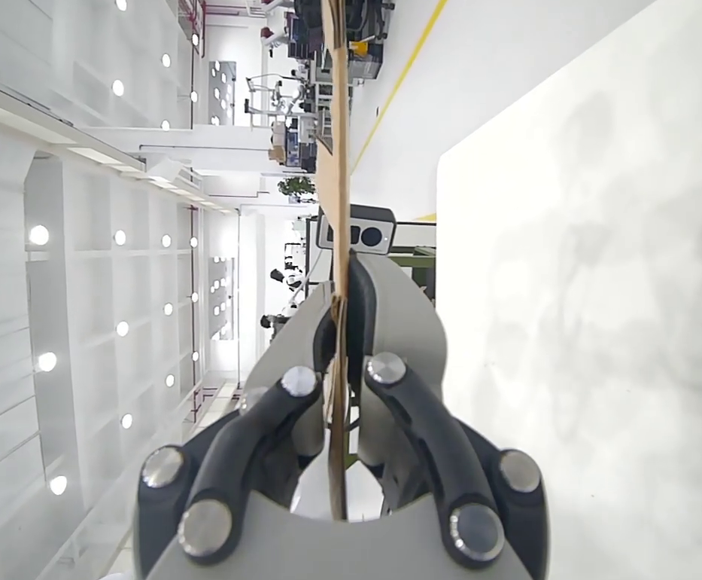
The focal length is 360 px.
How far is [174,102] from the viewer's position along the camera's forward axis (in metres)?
6.149

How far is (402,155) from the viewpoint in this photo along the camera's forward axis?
289.8cm

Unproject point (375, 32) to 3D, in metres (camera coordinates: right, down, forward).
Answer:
(0.215, -2.520, 3.326)

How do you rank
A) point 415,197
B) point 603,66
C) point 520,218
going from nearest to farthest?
point 603,66 < point 520,218 < point 415,197

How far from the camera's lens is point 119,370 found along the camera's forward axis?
17.986ft

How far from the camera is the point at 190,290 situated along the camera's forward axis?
23.799 feet

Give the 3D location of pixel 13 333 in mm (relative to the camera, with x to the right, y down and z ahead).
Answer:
(-3858, 494, 3864)

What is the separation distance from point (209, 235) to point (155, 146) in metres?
2.250

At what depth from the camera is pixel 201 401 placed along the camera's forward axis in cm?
712.4

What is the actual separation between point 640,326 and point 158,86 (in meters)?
7.468

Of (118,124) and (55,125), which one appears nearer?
(55,125)

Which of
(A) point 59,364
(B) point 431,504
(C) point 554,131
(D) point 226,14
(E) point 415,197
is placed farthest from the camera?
(D) point 226,14

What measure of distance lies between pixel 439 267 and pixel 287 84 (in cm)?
599.1

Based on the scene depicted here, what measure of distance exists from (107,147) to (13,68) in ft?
4.288

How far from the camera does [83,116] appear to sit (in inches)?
167.71

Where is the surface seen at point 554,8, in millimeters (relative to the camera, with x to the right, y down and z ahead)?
(706, -980, 1136)

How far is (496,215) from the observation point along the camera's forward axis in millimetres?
481

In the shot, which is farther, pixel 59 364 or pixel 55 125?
pixel 59 364

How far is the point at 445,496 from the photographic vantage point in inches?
2.47

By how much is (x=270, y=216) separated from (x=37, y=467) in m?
5.031

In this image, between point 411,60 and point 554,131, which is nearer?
point 554,131

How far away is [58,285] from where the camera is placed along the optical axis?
4.419m
